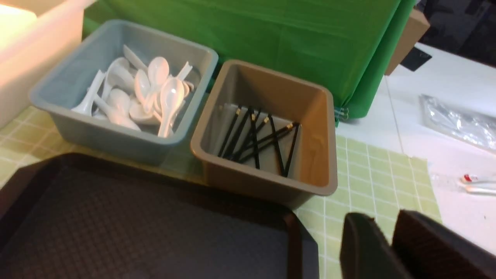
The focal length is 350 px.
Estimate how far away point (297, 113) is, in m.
0.742
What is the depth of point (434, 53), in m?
1.277
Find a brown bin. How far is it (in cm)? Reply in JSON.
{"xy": [267, 182], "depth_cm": 51.5}
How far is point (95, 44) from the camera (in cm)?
61.5
